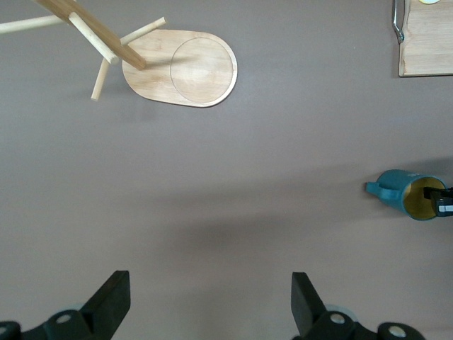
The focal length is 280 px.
Input: Tell me the sideways distance I'd have to cover to line up with the cup at <398, 188>.
A. right by 12.3 inches
B. left by 12.3 inches
Output: A. right by 12.3 inches
Input: In the picture from the camera on the wrist, what's the up/down difference between the cup at <398, 188> and the gripper's direction line? (in inches)
Output: Up by 0.3 inches.
Input: At what distance from the camera does the cup at <398, 188> appear?
A. 7.9 inches
B. 19.0 inches
C. 12.3 inches
D. 29.5 inches
Output: B. 19.0 inches
